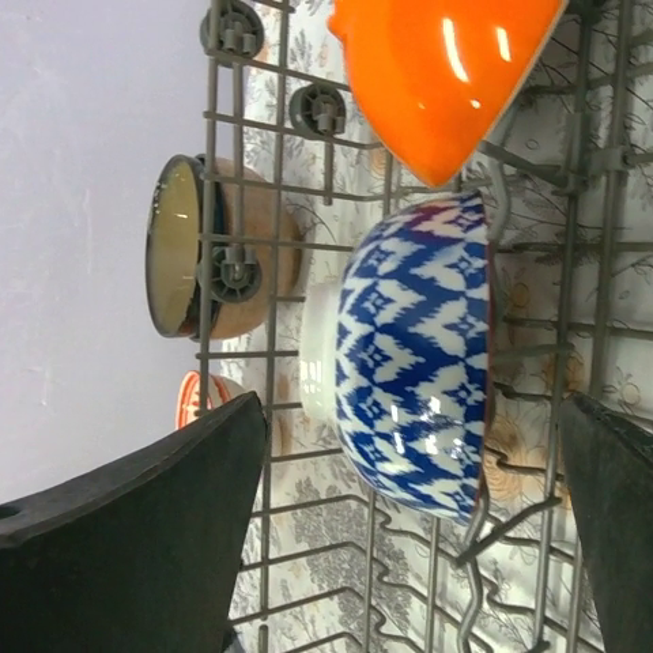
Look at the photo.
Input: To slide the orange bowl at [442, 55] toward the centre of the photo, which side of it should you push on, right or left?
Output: right
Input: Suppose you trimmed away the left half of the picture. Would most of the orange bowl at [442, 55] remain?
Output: yes
